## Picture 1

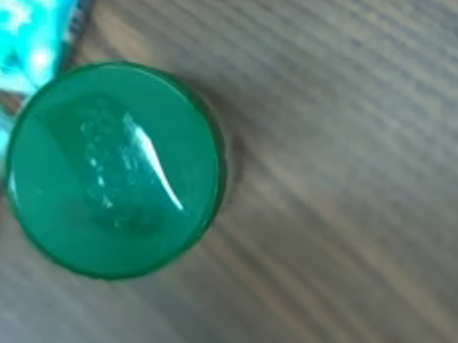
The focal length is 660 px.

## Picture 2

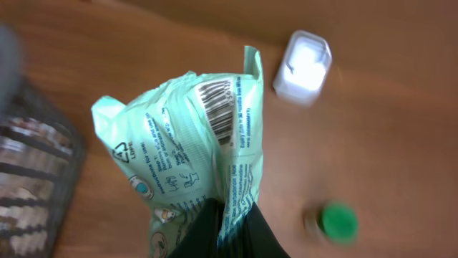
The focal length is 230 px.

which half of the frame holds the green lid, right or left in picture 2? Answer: right
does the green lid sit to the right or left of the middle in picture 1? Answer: left
